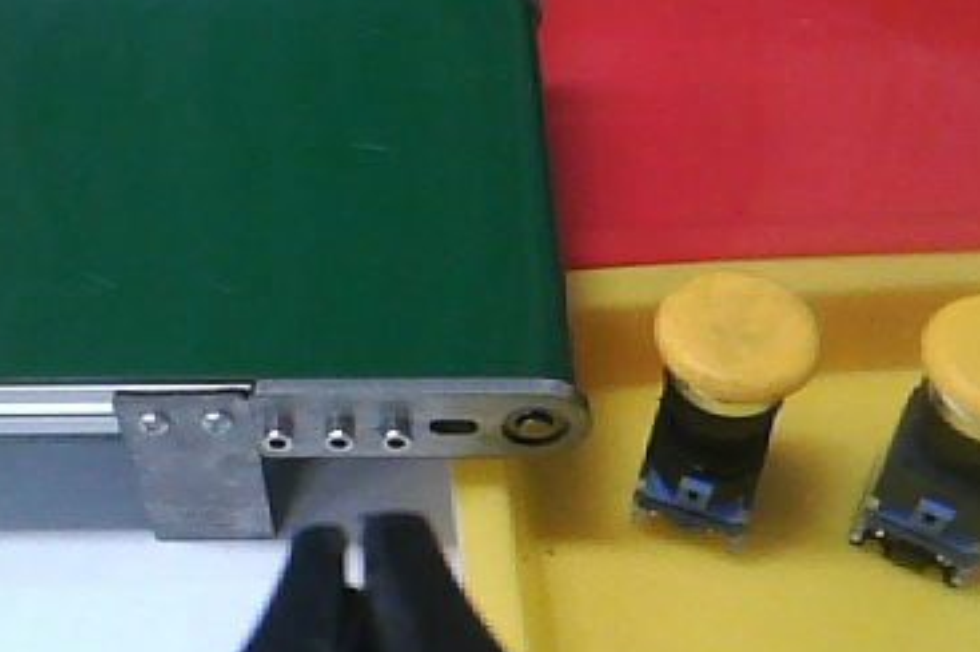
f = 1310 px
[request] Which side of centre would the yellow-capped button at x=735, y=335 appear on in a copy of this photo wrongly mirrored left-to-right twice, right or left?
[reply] right
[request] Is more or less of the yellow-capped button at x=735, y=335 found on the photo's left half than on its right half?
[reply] less
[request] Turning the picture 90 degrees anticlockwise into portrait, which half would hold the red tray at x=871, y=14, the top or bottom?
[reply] top
